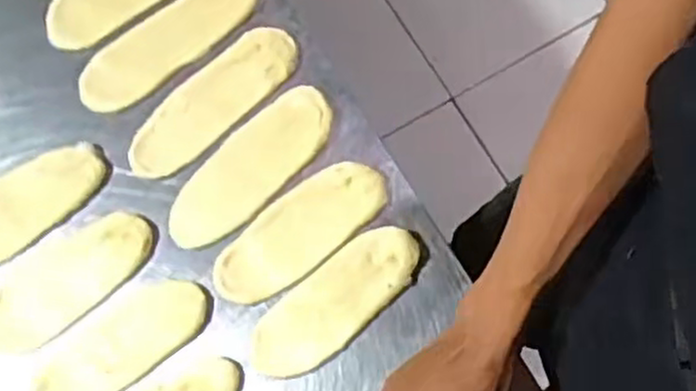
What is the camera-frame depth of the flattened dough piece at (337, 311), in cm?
60.9
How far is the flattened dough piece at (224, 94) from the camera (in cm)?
63.4
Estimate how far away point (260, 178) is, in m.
0.611
